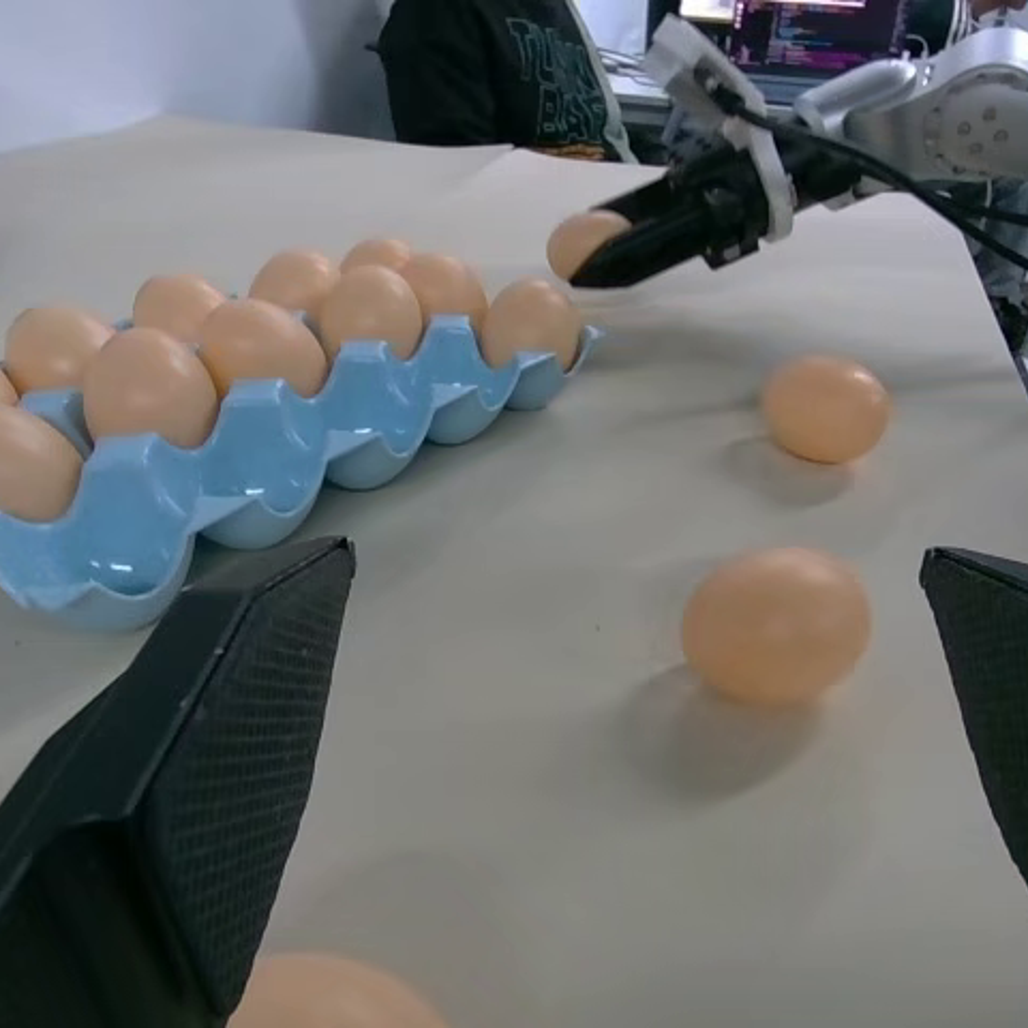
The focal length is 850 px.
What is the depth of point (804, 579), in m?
0.20
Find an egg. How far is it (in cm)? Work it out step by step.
Pixel: (148, 384)
Edge pixels: (84, 379), (216, 392)
Size in the image = sqrt((216 - 84)**2 + (392 - 379)**2) = 133 px
Physical size ~ 3.9 cm
Distance = focal length * physical size / size in the image = 850 * 3.9 / 133 = 24.9 cm
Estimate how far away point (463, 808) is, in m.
0.18
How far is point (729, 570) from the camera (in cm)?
20.9
